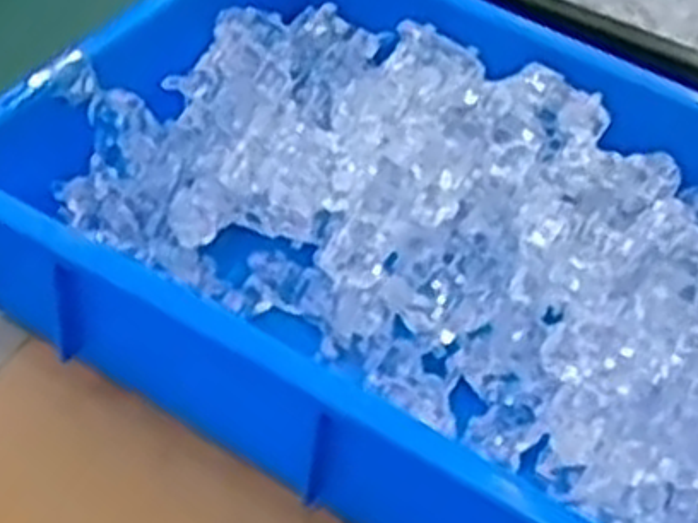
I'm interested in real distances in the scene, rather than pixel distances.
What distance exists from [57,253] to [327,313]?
0.137m

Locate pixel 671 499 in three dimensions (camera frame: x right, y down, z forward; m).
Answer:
(0.126, 0.093, 0.490)

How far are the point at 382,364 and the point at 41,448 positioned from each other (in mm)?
151

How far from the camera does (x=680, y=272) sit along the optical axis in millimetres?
574

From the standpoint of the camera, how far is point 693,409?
514 millimetres

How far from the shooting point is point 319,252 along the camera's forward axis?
59.4 cm

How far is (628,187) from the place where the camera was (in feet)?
1.949

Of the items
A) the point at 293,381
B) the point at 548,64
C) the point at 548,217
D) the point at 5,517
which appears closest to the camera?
the point at 293,381

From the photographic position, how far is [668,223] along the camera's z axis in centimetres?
58.6

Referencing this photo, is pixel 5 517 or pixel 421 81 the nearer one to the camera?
pixel 5 517

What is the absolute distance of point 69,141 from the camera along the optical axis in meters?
0.589

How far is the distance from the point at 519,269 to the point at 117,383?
7.41 inches

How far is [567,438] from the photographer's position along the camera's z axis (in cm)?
51.6

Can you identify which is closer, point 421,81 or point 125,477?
point 125,477

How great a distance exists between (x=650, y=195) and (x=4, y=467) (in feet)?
1.043

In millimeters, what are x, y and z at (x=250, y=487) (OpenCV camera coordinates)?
(-42, 96, 536)

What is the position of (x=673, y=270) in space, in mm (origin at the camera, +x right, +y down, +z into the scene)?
(149, 4, 574)

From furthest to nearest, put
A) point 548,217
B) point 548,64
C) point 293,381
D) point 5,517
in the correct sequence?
1. point 548,64
2. point 548,217
3. point 5,517
4. point 293,381

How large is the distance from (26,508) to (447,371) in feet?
0.627

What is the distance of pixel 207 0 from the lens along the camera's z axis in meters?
0.658

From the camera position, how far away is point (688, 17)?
26.24 inches

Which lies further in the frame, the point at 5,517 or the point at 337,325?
the point at 337,325
